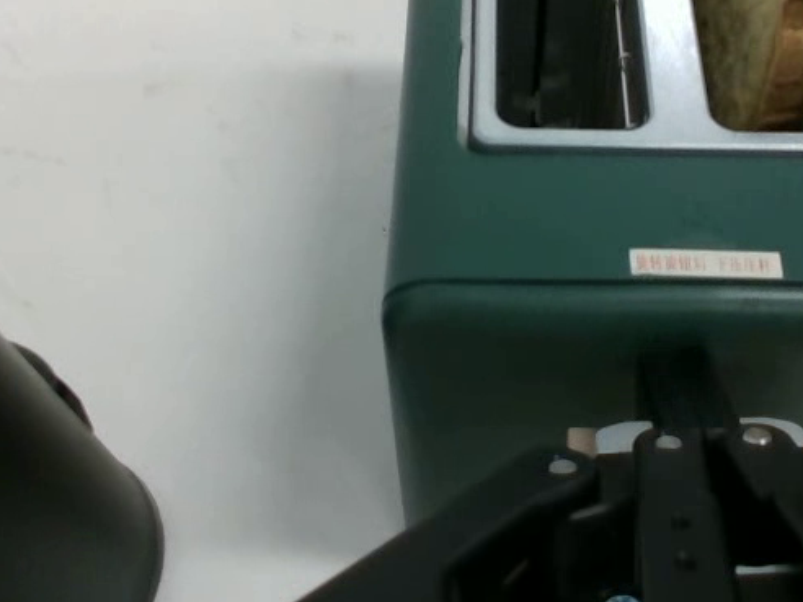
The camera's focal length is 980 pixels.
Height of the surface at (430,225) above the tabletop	16 cm
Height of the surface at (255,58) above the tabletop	0 cm
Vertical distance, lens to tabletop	31 cm
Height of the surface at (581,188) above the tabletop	16 cm
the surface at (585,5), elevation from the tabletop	9 cm
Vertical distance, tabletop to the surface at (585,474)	18 cm
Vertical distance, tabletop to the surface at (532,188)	16 cm
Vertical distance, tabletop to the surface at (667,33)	16 cm
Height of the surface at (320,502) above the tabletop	0 cm
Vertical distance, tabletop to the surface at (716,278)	16 cm
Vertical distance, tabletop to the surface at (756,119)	13 cm
